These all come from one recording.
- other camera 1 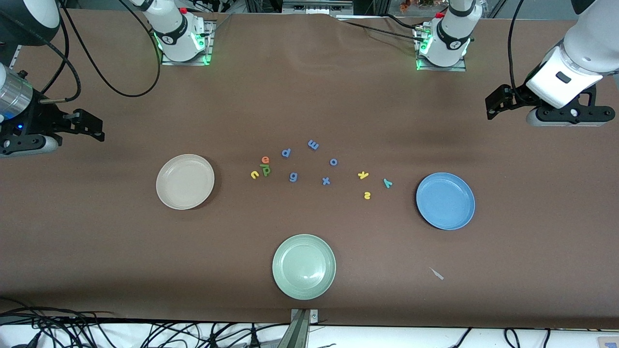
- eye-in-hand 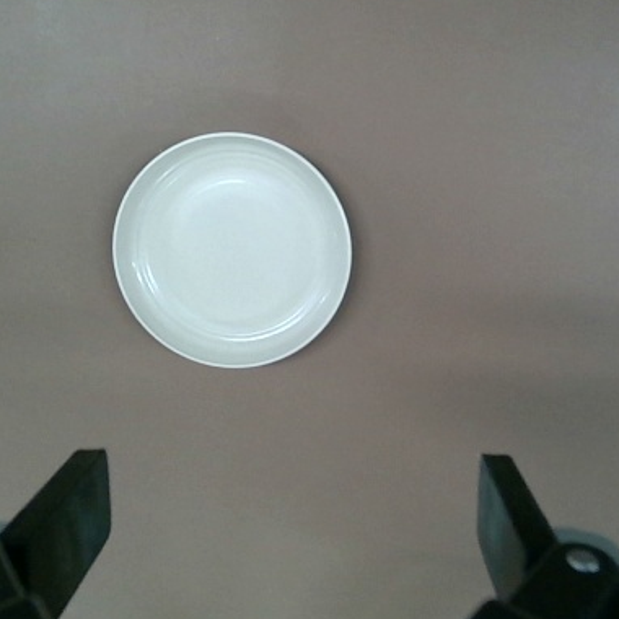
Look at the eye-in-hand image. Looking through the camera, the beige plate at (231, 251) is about 54.4 centimeters away.
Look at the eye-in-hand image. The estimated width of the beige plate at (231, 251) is 20.0 centimeters.
